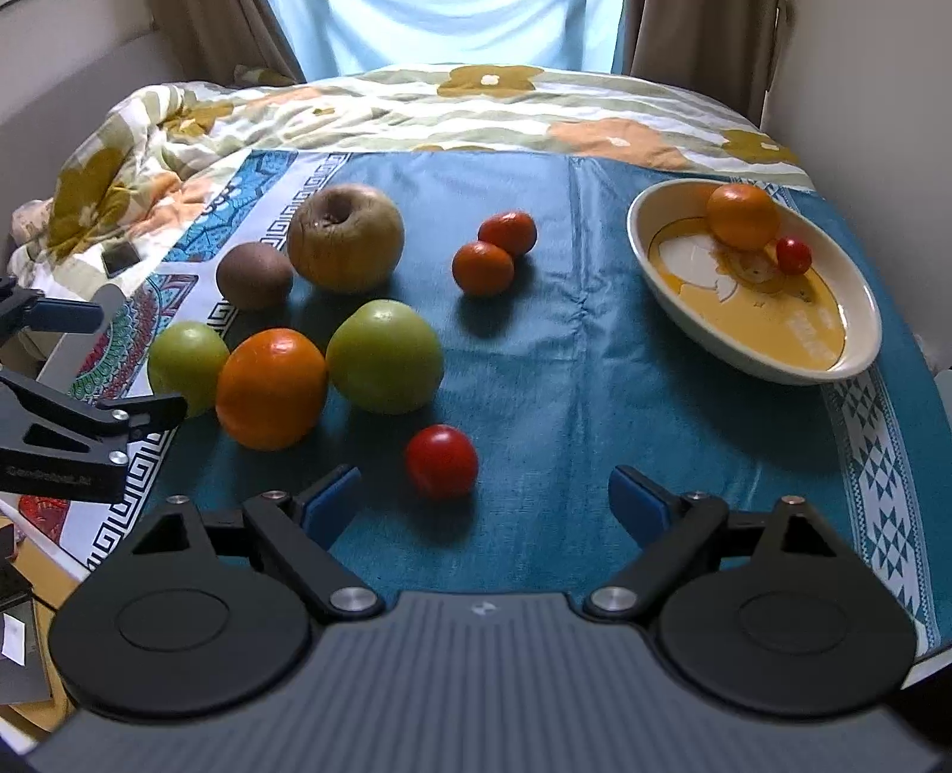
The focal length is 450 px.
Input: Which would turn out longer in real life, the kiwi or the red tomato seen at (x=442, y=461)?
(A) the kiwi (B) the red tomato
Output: A
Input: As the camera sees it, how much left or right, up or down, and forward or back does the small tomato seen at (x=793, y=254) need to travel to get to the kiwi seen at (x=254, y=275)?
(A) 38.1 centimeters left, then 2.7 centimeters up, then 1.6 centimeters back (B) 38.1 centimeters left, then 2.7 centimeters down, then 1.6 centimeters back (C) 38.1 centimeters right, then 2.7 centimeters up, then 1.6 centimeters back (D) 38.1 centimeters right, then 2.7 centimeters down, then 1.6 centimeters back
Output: B
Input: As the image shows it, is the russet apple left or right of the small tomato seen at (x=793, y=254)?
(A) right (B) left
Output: B
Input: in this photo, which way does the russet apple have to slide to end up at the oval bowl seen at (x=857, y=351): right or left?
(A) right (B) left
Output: A
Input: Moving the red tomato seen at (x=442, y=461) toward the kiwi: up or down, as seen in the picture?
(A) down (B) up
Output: B
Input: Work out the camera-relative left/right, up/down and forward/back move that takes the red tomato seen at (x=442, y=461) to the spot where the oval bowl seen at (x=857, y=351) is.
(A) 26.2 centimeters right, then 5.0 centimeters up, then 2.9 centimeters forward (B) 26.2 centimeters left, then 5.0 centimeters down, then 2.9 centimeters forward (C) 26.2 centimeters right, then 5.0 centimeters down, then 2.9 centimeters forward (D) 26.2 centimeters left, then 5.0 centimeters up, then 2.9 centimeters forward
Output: A
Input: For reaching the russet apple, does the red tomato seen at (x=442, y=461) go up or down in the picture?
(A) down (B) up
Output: B
